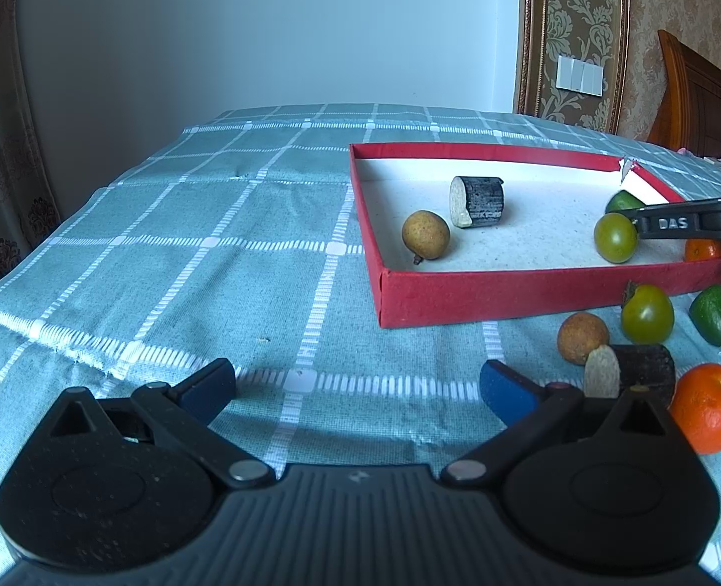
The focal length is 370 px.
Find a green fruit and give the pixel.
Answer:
(712,314)

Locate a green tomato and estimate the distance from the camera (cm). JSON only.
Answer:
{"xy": [647, 314], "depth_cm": 14.6}

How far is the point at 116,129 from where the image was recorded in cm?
66.8

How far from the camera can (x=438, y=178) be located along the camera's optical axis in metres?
0.304

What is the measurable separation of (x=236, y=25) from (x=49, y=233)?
2.291 feet

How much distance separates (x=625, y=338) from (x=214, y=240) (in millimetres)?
262

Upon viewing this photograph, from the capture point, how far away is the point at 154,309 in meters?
0.182

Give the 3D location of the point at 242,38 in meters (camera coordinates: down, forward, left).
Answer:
(-0.534, 0.621, 0.251)

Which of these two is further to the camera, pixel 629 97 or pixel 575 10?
pixel 629 97

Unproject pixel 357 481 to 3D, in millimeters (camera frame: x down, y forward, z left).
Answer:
(33, 60, 1)

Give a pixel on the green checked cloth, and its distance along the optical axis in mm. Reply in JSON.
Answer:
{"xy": [195, 237], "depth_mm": 243}

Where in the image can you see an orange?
(711,409)

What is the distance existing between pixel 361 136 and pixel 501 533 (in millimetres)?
444

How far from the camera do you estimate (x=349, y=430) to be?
13.4 cm

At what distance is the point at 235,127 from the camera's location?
1.573 feet

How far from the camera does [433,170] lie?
0.993 feet

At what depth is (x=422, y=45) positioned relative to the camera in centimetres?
69.6

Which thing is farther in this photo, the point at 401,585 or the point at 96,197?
the point at 96,197

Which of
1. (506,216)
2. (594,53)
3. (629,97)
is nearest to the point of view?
(506,216)

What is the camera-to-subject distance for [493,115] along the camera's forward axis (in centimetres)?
55.7

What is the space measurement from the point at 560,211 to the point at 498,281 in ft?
0.550
